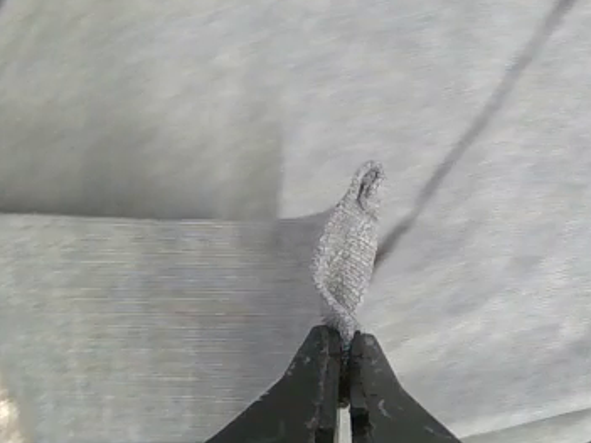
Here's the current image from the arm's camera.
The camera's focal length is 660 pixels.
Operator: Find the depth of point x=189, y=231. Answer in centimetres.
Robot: 20.3 centimetres, roughly.
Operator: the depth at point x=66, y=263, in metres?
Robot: Maybe 0.206 metres.
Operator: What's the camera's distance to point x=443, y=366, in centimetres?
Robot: It's roughly 22.2 centimetres from the lens.
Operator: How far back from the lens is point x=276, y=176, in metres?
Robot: I'd estimate 0.227 metres.
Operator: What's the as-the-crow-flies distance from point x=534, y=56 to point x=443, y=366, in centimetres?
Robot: It comes to 12.2 centimetres.
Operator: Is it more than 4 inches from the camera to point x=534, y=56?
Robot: Yes.
